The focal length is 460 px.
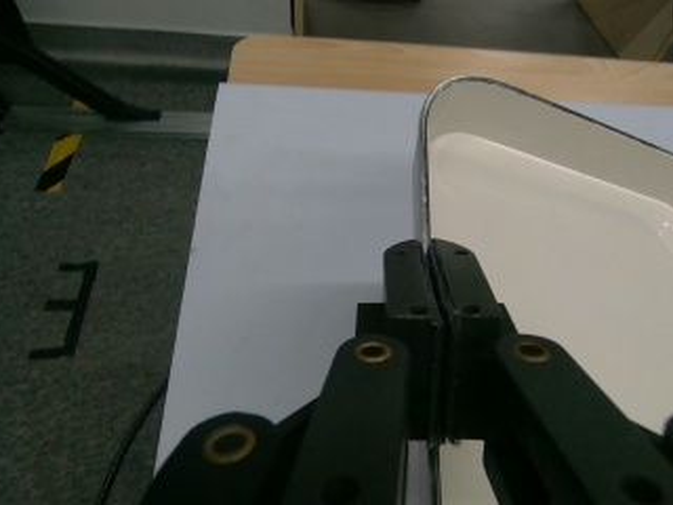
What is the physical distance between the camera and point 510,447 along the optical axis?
66 millimetres

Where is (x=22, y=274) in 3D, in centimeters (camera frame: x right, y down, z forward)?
(-59.5, 4.2, 92.5)

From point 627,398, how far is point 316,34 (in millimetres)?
1461

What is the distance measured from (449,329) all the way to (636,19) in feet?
6.058

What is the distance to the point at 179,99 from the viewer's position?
1.247m

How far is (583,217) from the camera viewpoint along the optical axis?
0.211 metres

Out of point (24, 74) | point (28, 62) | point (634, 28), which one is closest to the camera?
point (28, 62)

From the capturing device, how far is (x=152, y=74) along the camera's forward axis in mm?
1301

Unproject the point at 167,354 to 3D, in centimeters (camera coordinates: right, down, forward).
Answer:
(-30.0, 18.3, 84.9)

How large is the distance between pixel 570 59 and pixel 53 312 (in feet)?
3.020

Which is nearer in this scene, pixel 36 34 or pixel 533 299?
pixel 533 299

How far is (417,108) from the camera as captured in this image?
283 millimetres

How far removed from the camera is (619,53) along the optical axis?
59.54 inches

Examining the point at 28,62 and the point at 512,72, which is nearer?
the point at 512,72

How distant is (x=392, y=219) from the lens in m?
0.228

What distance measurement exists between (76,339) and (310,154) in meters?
0.778

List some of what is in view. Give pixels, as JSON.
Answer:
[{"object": "thin dish wall", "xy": [427, 190]}]

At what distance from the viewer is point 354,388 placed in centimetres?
6.3
